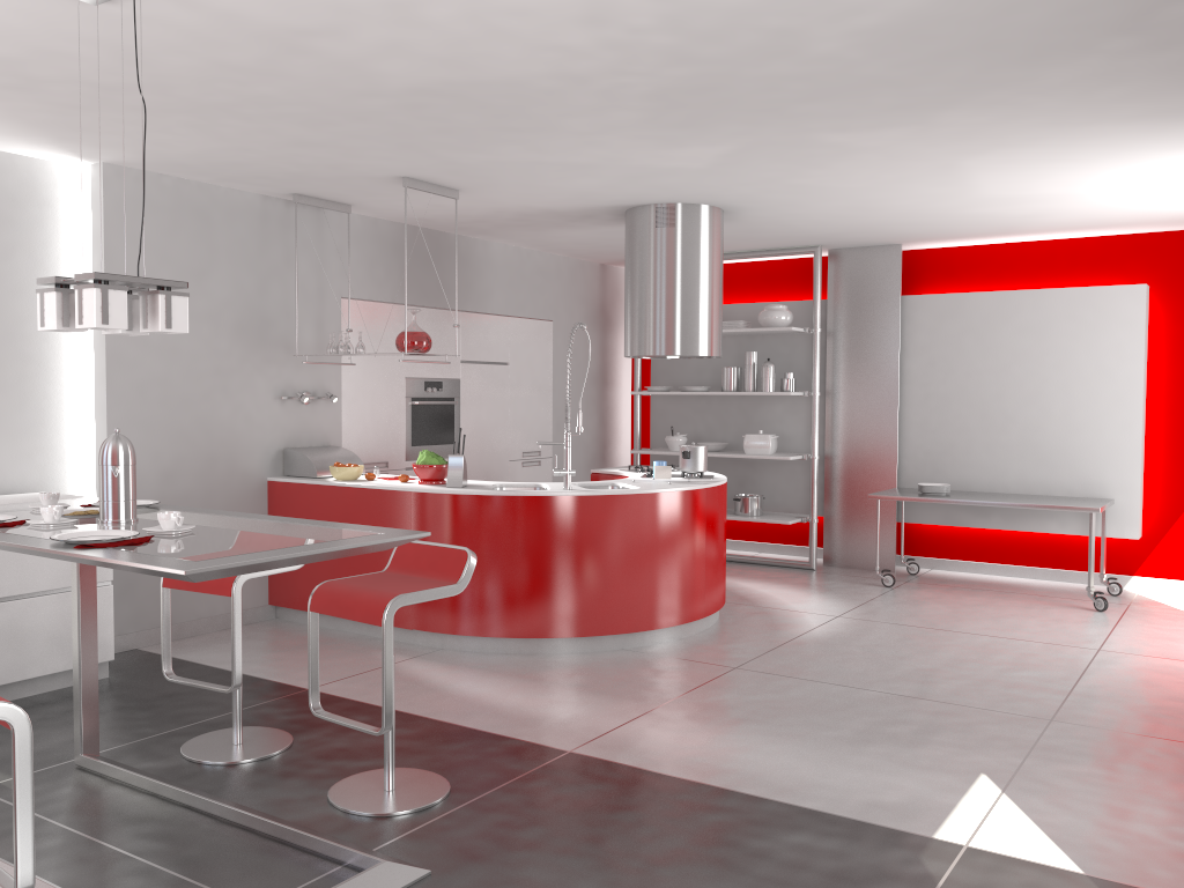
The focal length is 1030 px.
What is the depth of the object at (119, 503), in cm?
352.8
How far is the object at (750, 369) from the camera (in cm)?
841.0
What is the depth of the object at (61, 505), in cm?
345.1
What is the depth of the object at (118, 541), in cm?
265.0
